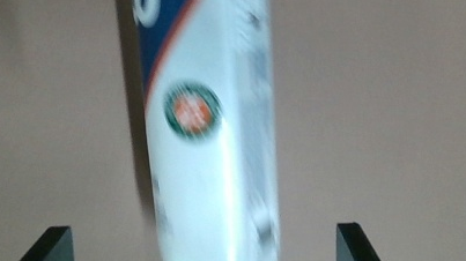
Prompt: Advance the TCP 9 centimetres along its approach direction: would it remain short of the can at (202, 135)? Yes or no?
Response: No

